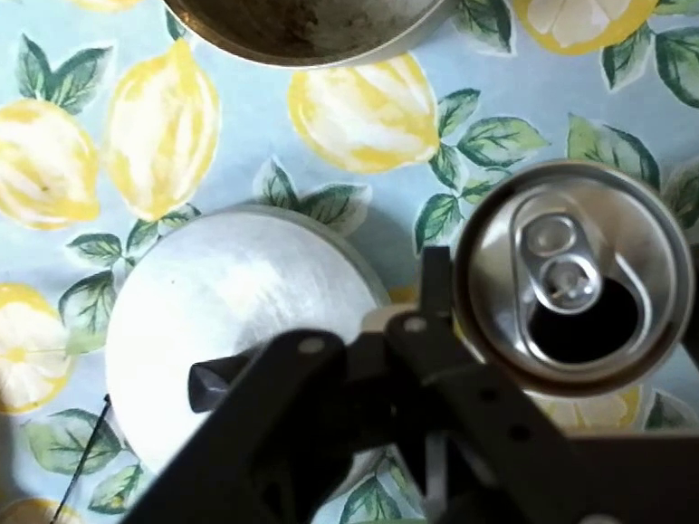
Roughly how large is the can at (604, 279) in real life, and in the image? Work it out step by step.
True size ≈ 5.3 cm
Endpoints: (454, 279), (694, 279)
Size in pixels = 694 - 454 = 240 px
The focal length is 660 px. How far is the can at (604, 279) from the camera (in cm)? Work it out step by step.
Depth = focal length × true size / size in pixels = 660 × 5.3 / 240 = 14.6 cm
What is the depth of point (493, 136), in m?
0.317
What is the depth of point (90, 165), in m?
0.356
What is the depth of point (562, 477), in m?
0.077
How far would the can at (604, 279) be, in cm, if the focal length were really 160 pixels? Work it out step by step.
Depth = focal length × true size / size in pixels = 160 × 5.3 / 240 = 3.5 cm
